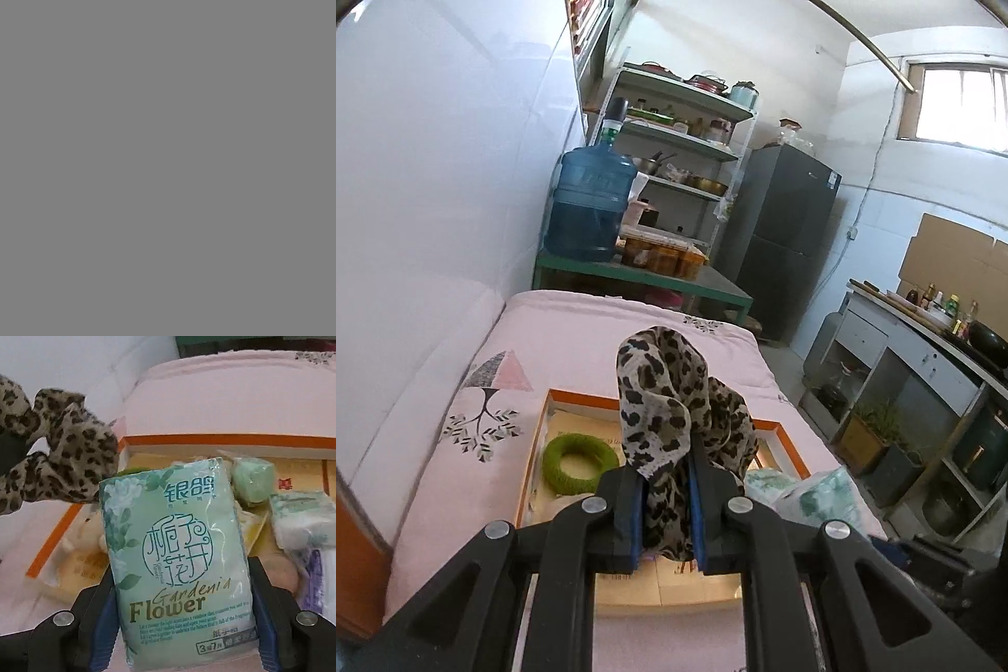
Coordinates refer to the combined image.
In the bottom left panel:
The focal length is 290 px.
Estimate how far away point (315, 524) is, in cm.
19.4
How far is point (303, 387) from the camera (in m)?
0.46
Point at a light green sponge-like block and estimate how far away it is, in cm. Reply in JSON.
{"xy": [254, 474], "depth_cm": 25.4}
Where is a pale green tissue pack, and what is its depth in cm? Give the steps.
Pixel: (179, 561)
Endpoints: (112, 577), (246, 554)
Span in the image = √((246 - 112)² + (577 - 554)²) = 136 px
Actual span ≈ 4.9 cm
Depth = focal length × actual span / span in the image = 290 × 4.9 / 136 = 10.4 cm
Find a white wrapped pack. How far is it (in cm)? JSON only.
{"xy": [306, 519], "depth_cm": 19.9}
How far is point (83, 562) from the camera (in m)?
0.27
